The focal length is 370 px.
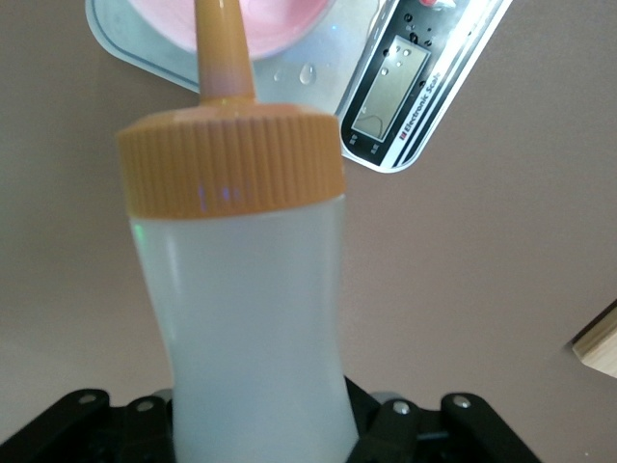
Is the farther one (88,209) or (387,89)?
(88,209)

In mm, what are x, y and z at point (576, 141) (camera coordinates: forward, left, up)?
(232, -167, 58)

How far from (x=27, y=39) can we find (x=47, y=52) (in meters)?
0.01

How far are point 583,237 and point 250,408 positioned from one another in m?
0.28

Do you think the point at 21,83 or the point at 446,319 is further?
the point at 446,319

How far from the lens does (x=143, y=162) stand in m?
0.08

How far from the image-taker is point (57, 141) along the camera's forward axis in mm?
270

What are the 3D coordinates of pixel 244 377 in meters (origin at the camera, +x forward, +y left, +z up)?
(0.085, 0.015, -0.033)

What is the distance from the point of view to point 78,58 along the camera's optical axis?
0.788 feet

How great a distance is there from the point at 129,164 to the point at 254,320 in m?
0.04

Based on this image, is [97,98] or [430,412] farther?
[97,98]

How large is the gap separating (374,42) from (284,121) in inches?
5.74

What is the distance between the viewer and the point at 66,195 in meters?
0.29

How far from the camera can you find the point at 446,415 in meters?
0.10

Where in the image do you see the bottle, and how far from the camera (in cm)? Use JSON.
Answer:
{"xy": [246, 319], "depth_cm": 8.2}

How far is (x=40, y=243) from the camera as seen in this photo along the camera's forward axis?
0.32 m

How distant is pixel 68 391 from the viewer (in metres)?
0.42

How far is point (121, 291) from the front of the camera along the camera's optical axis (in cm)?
33.5
